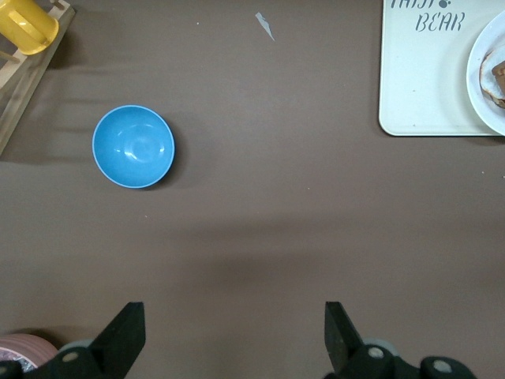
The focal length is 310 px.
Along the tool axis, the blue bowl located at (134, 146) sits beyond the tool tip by 38.4 cm.
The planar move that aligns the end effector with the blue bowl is 20.3 cm to the left and 11.1 cm up.
